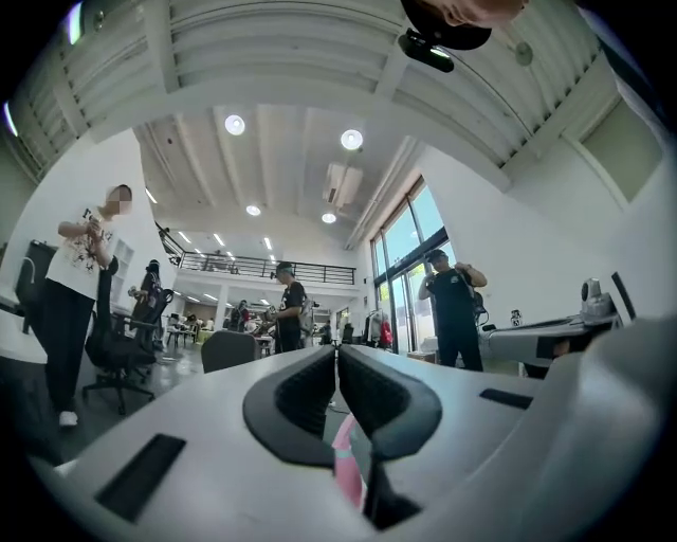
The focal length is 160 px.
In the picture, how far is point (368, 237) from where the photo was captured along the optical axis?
6313 millimetres

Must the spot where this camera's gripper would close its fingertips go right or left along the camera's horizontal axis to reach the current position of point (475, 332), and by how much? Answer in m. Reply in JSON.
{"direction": "right", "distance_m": 1.254}

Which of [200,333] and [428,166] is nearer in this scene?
[428,166]

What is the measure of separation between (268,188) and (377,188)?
420.4 cm

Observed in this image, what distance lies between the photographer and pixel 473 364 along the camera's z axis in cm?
103.5

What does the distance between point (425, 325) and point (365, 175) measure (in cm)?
498.1

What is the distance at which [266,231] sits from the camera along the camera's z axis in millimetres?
6570

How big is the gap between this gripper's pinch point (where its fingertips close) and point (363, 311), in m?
6.032

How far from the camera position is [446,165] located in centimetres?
253.1

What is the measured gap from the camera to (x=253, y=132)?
145.81 inches

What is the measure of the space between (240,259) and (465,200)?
7804mm

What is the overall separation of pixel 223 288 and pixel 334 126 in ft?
21.792

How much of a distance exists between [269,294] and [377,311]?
4277mm

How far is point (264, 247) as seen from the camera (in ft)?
22.925

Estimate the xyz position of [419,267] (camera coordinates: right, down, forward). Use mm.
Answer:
(2064, -35, 3733)

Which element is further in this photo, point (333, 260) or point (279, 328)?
point (333, 260)

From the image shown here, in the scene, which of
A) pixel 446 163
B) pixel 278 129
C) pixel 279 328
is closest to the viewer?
pixel 279 328

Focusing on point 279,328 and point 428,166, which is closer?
point 279,328

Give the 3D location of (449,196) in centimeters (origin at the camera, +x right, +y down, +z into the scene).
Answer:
(216.5, -139.9, 255.9)

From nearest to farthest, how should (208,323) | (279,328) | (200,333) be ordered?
(279,328), (200,333), (208,323)

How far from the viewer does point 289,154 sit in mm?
4498

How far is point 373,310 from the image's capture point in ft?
17.448

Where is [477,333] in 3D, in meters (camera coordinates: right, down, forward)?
(1.285, 0.598, 1.119)

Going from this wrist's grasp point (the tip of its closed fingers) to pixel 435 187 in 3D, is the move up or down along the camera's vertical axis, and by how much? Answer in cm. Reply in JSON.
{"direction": "up", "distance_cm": 178.8}

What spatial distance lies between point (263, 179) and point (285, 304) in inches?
219.82

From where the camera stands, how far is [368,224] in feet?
19.265

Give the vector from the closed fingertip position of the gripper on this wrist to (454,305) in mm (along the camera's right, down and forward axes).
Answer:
(1121, 300, 1204)
